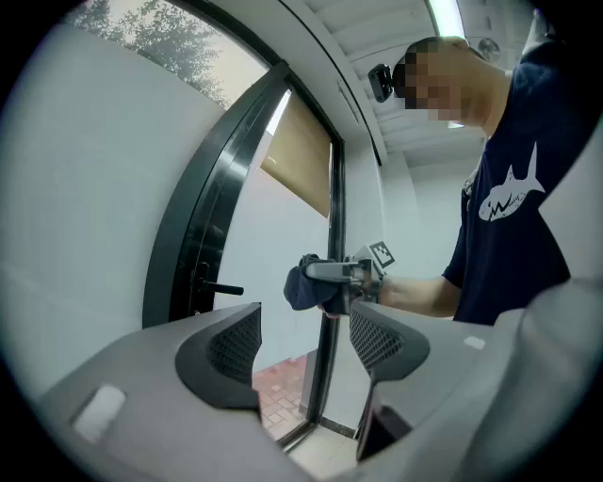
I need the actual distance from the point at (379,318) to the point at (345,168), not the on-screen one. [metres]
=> 1.360 m.
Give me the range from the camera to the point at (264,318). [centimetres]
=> 49.9 cm.
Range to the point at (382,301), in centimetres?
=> 25.1 cm.
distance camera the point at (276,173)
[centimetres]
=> 59.5 cm.
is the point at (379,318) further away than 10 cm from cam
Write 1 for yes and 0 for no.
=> 0
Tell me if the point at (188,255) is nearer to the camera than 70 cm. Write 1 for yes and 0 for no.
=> 1
